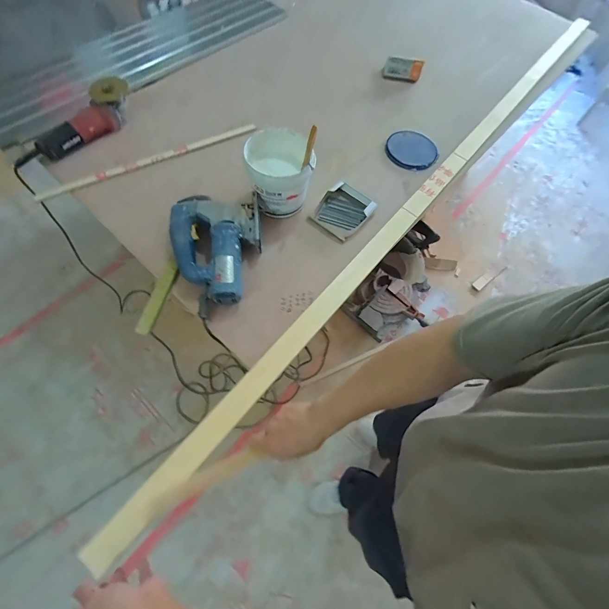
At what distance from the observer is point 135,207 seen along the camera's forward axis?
100.4 centimetres

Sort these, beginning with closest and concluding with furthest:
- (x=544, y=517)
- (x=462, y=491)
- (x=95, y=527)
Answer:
1. (x=544, y=517)
2. (x=462, y=491)
3. (x=95, y=527)

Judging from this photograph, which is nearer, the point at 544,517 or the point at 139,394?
the point at 544,517

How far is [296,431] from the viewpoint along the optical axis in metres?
0.490

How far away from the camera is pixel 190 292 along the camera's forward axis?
0.673 metres

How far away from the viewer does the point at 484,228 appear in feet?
5.739

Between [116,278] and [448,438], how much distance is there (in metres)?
1.376

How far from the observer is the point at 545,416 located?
21.7cm

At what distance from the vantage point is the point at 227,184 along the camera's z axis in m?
0.941

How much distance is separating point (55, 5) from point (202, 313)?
195.0cm

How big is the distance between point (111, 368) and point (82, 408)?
183 mm

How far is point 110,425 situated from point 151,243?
77.5cm

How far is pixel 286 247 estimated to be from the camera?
760 mm

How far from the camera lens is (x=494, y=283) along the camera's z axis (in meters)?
1.663

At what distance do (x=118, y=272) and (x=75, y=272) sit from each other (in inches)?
12.74

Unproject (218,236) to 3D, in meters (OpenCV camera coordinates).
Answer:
(-0.188, -0.150, 0.675)

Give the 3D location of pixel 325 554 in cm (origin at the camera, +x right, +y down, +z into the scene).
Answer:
(7.6, 90.2, 110.8)

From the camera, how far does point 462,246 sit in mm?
1676

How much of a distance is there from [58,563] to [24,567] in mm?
104

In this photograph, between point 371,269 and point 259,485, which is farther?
point 259,485

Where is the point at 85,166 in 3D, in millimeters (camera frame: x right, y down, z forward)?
(-658, -415, 924)

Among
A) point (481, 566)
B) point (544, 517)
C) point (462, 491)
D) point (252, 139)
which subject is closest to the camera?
point (544, 517)

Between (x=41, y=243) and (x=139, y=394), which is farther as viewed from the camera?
(x=41, y=243)
